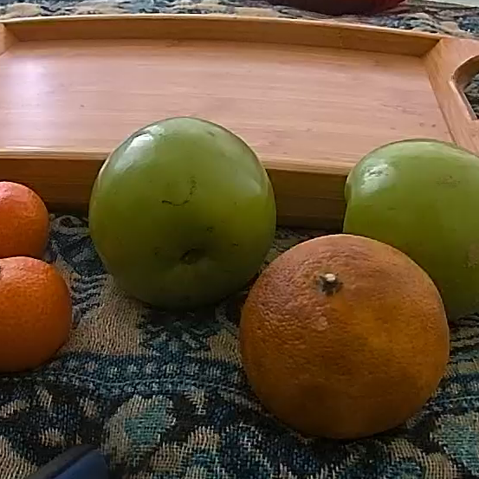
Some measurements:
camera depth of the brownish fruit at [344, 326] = 14.0 cm
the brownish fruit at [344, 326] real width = 4.9 cm
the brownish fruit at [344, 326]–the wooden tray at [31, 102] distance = 26.4 cm
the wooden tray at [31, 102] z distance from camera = 31.8 cm
